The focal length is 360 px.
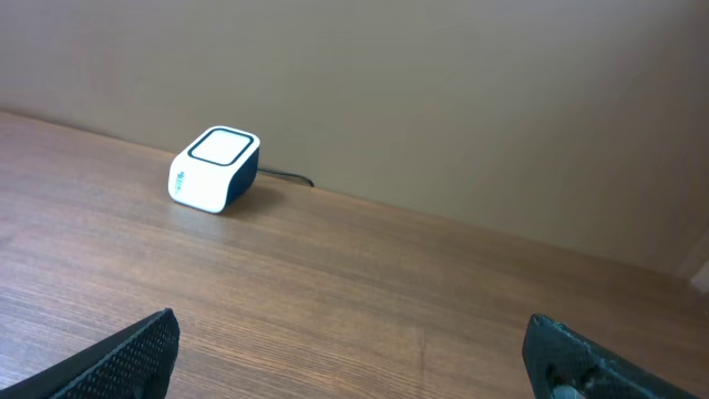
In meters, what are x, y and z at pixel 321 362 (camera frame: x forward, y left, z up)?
(0.315, 0.026, -0.145)

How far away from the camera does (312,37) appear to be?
550mm

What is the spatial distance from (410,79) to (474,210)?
251mm

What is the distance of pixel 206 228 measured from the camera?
46.7 centimetres

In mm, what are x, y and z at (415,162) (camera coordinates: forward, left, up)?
(609, -110, 60)

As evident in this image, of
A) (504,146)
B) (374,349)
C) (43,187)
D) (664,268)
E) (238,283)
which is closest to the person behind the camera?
(374,349)

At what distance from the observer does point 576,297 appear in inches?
19.60

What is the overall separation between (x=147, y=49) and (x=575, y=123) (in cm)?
69.8

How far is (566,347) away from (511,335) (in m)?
0.37

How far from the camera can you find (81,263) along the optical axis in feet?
1.19

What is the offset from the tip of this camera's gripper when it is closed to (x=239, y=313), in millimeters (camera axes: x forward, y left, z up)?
(253, 108, -77)

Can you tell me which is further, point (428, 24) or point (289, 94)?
point (289, 94)

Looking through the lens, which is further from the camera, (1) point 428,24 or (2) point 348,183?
(2) point 348,183

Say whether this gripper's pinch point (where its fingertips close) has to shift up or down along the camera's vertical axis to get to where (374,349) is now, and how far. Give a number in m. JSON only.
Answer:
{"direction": "down", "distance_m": 0.109}

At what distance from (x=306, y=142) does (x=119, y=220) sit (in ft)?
0.99

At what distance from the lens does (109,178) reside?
20.83 inches

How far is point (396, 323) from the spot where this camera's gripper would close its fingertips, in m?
0.30

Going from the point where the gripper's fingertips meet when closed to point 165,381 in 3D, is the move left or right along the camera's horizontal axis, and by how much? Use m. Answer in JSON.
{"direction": "left", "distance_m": 0.046}

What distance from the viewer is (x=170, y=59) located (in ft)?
1.96

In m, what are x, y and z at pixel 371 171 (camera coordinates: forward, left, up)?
(0.628, -0.036, 0.047)

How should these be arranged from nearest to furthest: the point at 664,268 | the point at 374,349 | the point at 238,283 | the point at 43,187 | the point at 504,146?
the point at 374,349
the point at 238,283
the point at 43,187
the point at 504,146
the point at 664,268

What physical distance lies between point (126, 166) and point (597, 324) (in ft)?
2.36

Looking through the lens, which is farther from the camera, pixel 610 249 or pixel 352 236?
pixel 610 249

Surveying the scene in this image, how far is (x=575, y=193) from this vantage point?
59.2 cm

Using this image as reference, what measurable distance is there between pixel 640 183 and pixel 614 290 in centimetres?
18.0

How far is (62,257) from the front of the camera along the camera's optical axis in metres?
0.37

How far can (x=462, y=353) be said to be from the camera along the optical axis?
1.182 ft
